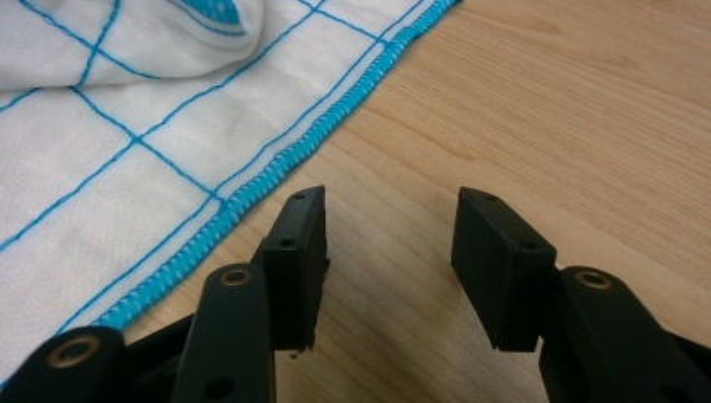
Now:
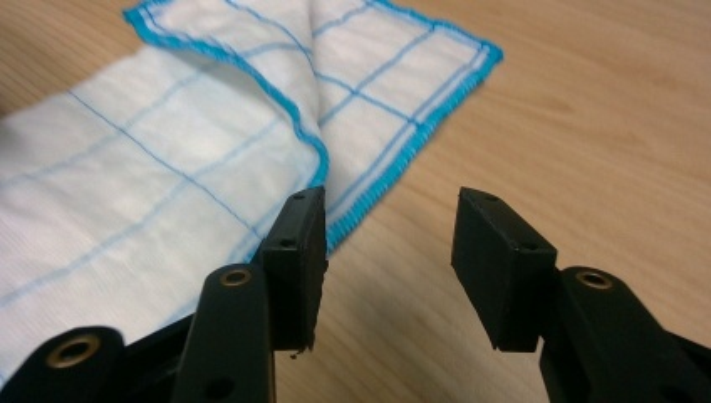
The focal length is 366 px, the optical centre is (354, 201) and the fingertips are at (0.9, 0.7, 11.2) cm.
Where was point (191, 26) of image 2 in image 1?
out of view
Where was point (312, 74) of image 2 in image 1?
out of view
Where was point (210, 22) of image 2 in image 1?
out of view
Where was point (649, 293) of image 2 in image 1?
[639, 221]
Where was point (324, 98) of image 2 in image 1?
[279, 13]
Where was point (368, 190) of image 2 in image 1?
[326, 113]
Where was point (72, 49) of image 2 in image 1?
out of view
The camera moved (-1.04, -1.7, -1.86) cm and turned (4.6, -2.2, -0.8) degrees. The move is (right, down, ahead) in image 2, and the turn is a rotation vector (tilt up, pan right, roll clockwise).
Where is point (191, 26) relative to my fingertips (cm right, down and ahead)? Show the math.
Same point in image 1: out of view, so can't triangulate
Estimated depth ≈ 17.5 cm
Right of the camera = (x - centre x) · depth / focal length = (191 - 354) · 17.5 / 366 = -7.8 cm
Down from the camera = (y - centre y) · depth / focal length = (26 - 201) · 17.5 / 366 = -8.4 cm
Offset = (right, down, depth) - fingertips = (-7.8, -8.4, 17.5) - (0.9, 0.7, 11.2) = (-8.7, -9.1, 6.3) cm
Between the fingers? no
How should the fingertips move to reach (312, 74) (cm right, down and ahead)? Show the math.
Same point in image 1: out of view, so can't triangulate
Estimated depth ≈ 17.8 cm
Right of the camera = (x - centre x) · depth / focal length = (312 - 354) · 17.8 / 366 = -2.0 cm
Down from the camera = (y - centre y) · depth / focal length = (74 - 201) · 17.8 / 366 = -6.2 cm
Offset = (right, down, depth) - fingertips = (-2.0, -6.2, 17.8) - (0.9, 0.7, 11.2) = (-2.9, -6.9, 6.6) cm
Between the fingers? no
